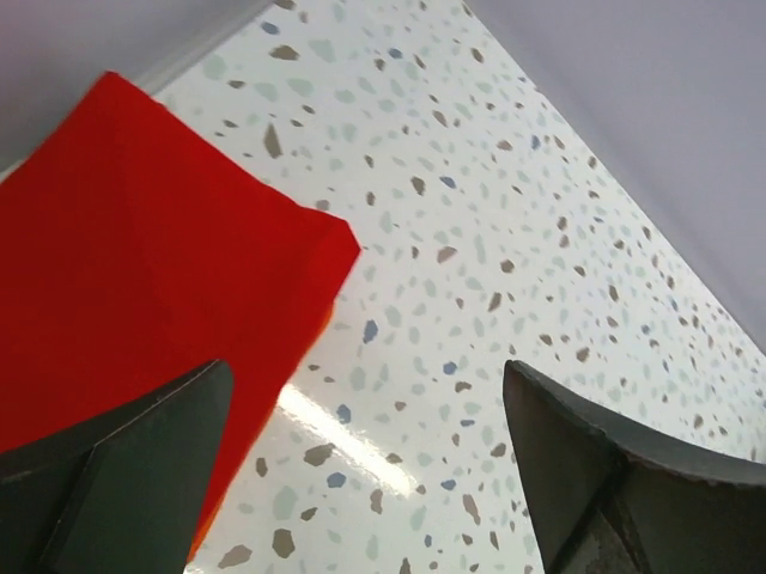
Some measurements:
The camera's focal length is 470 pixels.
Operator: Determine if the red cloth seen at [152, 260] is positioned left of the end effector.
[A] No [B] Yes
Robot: [B]
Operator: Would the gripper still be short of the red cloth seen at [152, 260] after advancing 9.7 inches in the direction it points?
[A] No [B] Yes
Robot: [A]
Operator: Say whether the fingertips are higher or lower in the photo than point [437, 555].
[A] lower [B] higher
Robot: [B]
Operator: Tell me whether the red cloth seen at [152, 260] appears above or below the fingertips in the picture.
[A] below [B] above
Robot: [B]
